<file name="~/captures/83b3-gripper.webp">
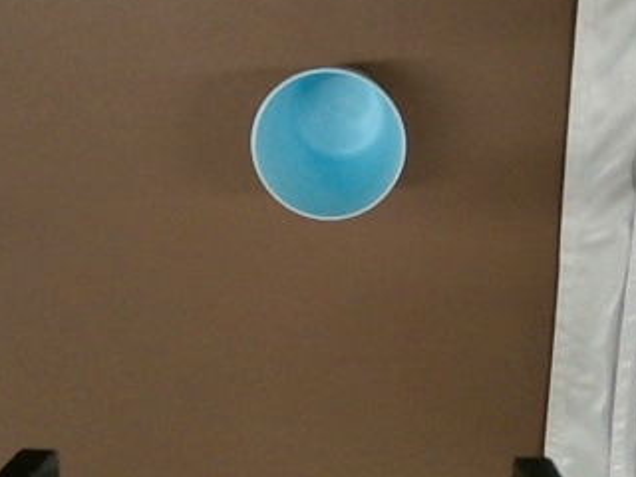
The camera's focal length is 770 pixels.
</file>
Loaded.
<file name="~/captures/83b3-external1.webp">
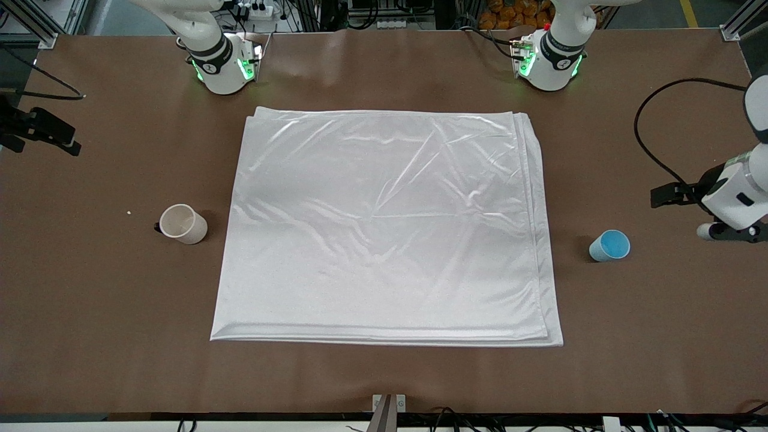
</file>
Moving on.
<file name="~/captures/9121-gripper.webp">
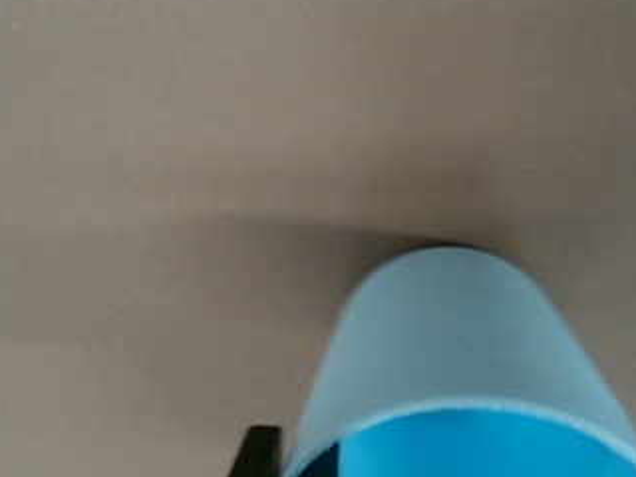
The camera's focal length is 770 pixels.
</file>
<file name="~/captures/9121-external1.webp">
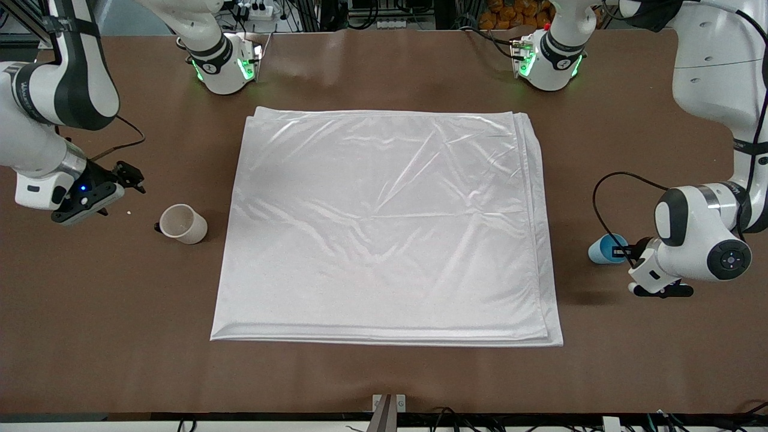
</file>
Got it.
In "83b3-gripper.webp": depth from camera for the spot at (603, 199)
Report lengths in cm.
45.4 centimeters.
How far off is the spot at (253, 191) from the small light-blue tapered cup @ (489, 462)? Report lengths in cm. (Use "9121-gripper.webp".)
9.3 centimeters.
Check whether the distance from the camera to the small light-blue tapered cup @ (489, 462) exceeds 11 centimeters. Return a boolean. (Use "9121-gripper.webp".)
True
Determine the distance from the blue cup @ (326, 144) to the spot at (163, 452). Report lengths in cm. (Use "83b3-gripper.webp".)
25.2 centimeters.
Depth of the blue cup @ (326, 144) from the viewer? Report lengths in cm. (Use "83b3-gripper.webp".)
46.1 centimeters.
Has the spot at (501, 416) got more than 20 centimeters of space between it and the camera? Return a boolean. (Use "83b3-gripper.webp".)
True
